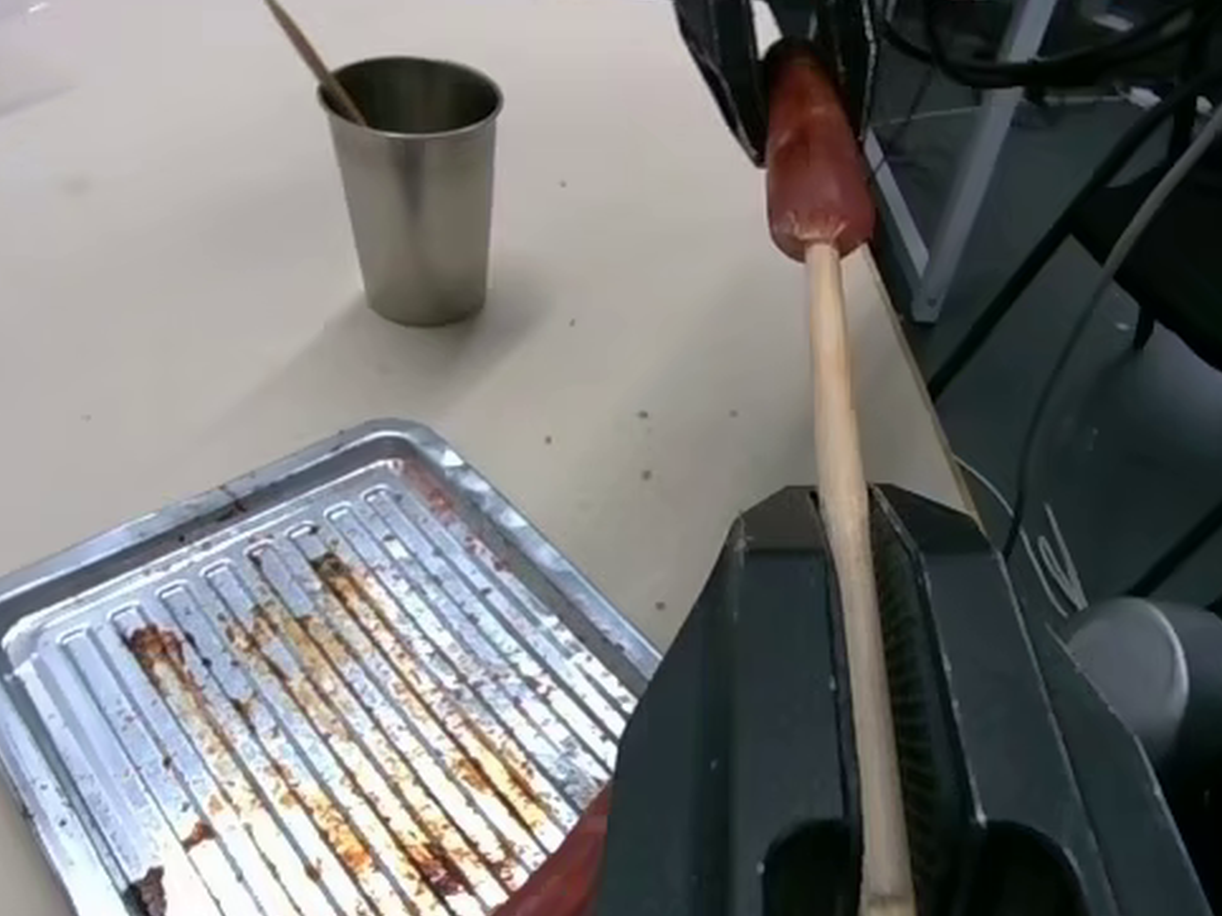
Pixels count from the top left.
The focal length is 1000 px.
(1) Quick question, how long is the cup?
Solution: 0.098 meters
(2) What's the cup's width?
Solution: 0.051 meters
